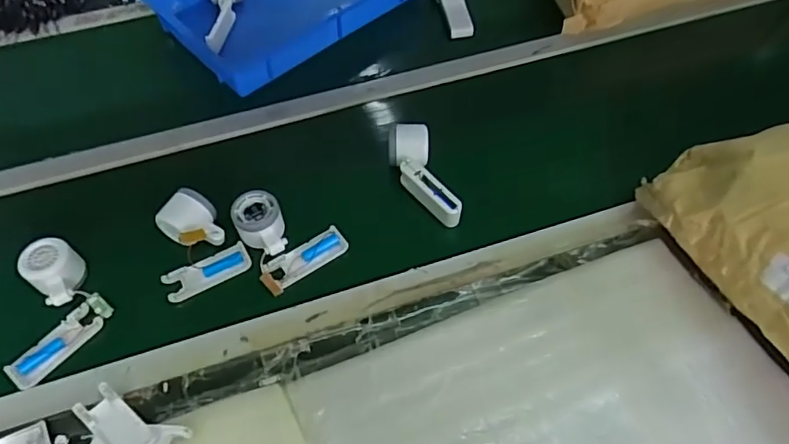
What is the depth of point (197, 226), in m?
0.657
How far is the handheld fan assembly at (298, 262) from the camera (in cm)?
68.9
